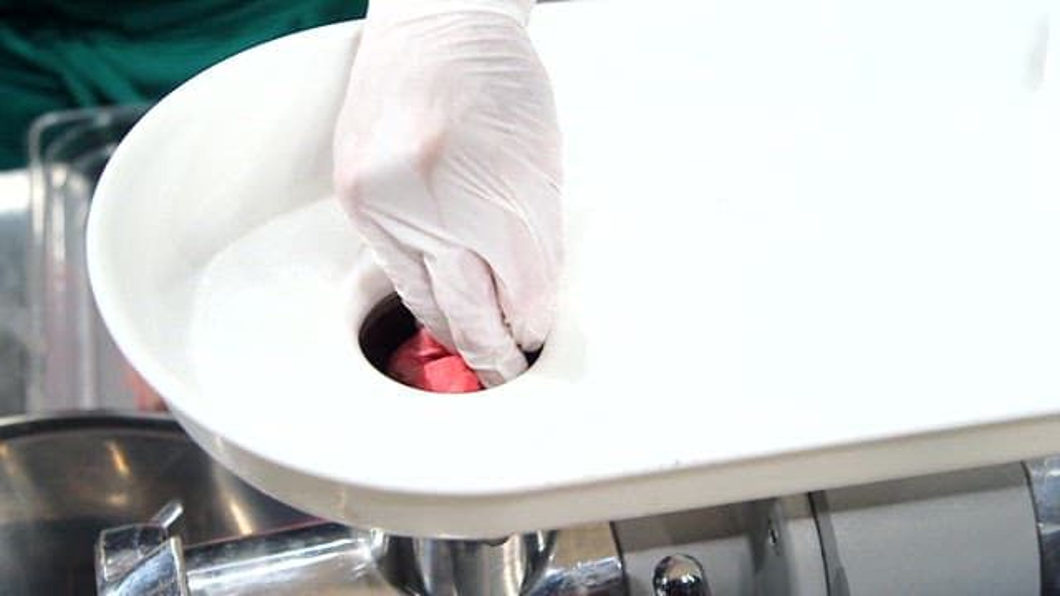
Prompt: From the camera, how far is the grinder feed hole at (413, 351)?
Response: About 82.5 cm from the camera.

